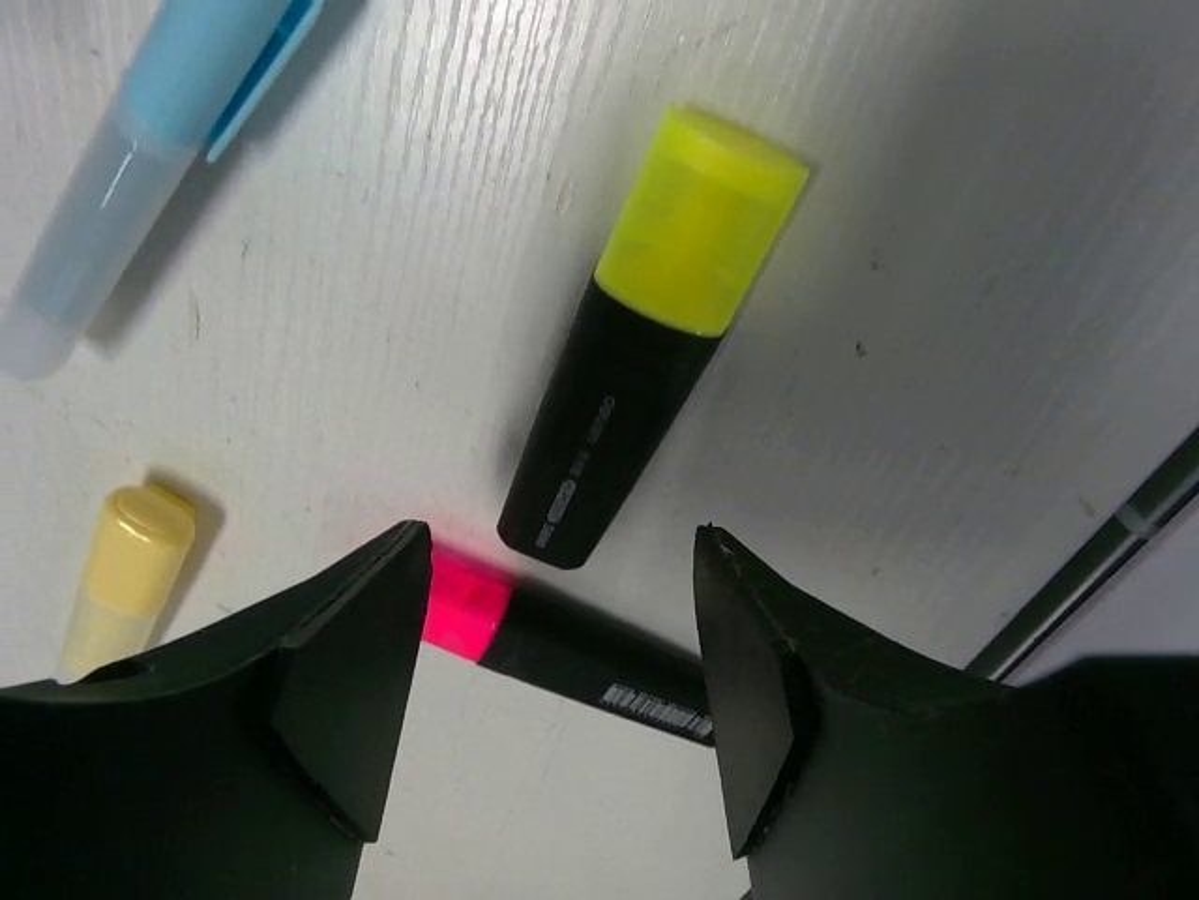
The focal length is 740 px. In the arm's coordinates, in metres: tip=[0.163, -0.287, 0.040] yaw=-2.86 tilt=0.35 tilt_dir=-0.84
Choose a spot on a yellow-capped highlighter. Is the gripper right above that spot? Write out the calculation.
Yellow-capped highlighter: at (637, 338)
Where the gripper would land: (573, 494)
Gap right in the picture ≈ 0.013 m
Gap up in the picture ≈ 0.039 m
Picture right, in the arm's axes = (cos(yaw), sin(yaw)) = (cos(-2.86), sin(-2.86)) = (-0.961, -0.278)
Picture up, in the arm's axes = (-sin(yaw), cos(yaw)) = (0.278, -0.961)
Move = gap right · picture right + gap up · picture up = 0.013 · (-0.961, -0.278) + 0.039 · (0.278, -0.961) = (-0.002, -0.041) m
New position = tip + move = (0.163, -0.287) + (-0.002, -0.041) = (0.161, -0.328) m
Distance to move = √((-0.002)² + (-0.041)²) = 0.041 m
Lined up (within 0.02 m)? 0.041 ≥ 0.02, so no
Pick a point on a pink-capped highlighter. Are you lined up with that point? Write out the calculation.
Pink-capped highlighter: at (562, 647)
Where the gripper would land: (573, 494)
Gap right in the picture ≈ -0.004 m
Gap up in the picture ≈ -0.053 m
Picture right, in the arm's axes = (cos(yaw), sin(yaw)) = (cos(-2.86), sin(-2.86)) = (-0.961, -0.278)
Picture up, in the arm's axes = (-sin(yaw), cos(yaw)) = (0.278, -0.961)
Move = gap right · picture right + gap up · picture up = -0.004 · (-0.961, -0.278) + (-0.053) · (0.278, -0.961) = (-0.011, 0.052) m
New position = tip + move = (0.163, -0.287) + (-0.011, 0.052) = (0.152, -0.235) m
Distance to move = √((-0.011)² + 0.052²) = 0.053 m
Lined up (within 0.02 m)? 0.053 ≥ 0.02, so no
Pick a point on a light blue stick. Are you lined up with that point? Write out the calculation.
Light blue stick: at (160, 141)
Where the gripper would land: (573, 494)
Gap right in the picture ≈ -0.072 m
Gap up in the picture ≈ 0.072 m
Picture right, in the arm's axes = (cos(yaw), sin(yaw)) = (cos(-2.86), sin(-2.86)) = (-0.961, -0.278)
Picture up, in the arm's axes = (-sin(yaw), cos(yaw)) = (0.278, -0.961)
Move = gap right · picture right + gap up · picture up = -0.072 · (-0.961, -0.278) + 0.072 · (0.278, -0.961) = (0.089, -0.049) m
New position = tip + move = (0.163, -0.287) + (0.089, -0.049) = (0.252, -0.336) m
Distance to move = √(0.089² + (-0.049)²) = 0.102 m
Lined up (within 0.02 m)? 0.102 ≥ 0.02, so no
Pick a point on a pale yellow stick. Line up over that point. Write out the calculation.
Pale yellow stick: at (122, 572)
Where the gripper would land: (573, 494)
Gap right in the picture ≈ -0.127 m
Gap up in the picture ≈ -0.041 m
Picture right, in the arm's axes = (cos(yaw), sin(yaw)) = (cos(-2.86), sin(-2.86)) = (-0.961, -0.278)
Picture up, in the arm's axes = (-sin(yaw), cos(yaw)) = (0.278, -0.961)
Move = gap right · picture right + gap up · picture up = -0.127 · (-0.961, -0.278) + (-0.041) · (0.278, -0.961) = (0.111, 0.075) m
New position = tip + move = (0.163, -0.287) + (0.111, 0.075) = (0.274, -0.212) m
Distance to move = √(0.111² + 0.075²) = 0.134 m
Lined up before the move (within 0.02 m)? 0.134 ≥ 0.02, so no
